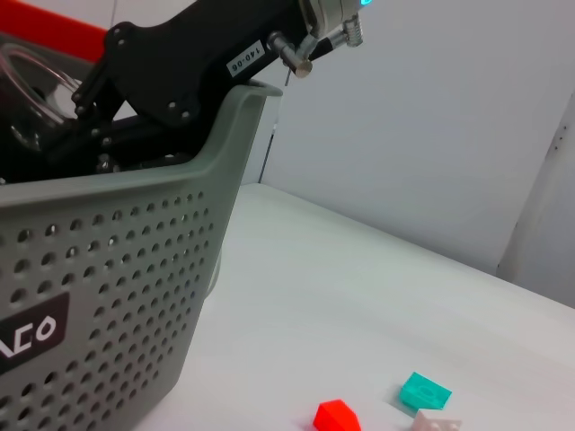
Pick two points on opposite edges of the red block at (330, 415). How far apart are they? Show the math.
Actual size ≈ 2.5 cm
Edge pixels: (315, 415), (357, 415)
Size in the image = 357 − 315 = 42 px
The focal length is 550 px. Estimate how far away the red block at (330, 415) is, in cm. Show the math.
Distance from the camera = focal length × actual size ÷ size in the image = 550 × 2.5 ÷ 42 = 32.7 cm
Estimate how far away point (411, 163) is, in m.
0.821
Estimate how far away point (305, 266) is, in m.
0.601
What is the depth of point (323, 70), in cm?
83.4
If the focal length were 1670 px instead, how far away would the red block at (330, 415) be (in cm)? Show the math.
Distance from the camera = focal length × actual size ÷ size in the image = 1670 × 2.5 ÷ 42 = 99.4 cm
